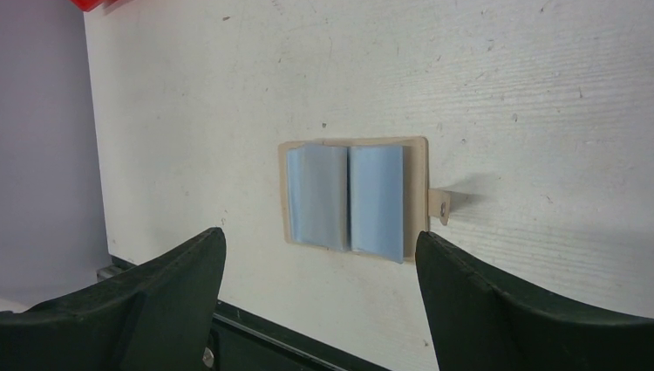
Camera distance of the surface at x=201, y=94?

471 mm.

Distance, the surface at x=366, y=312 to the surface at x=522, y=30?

approx 261 mm

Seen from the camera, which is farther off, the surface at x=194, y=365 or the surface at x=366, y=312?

The surface at x=366, y=312 lies farther out.

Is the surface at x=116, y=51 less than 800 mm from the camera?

yes

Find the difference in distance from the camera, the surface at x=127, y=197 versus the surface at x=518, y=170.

Around 375 mm deeper.

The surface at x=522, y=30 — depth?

Around 247 mm.

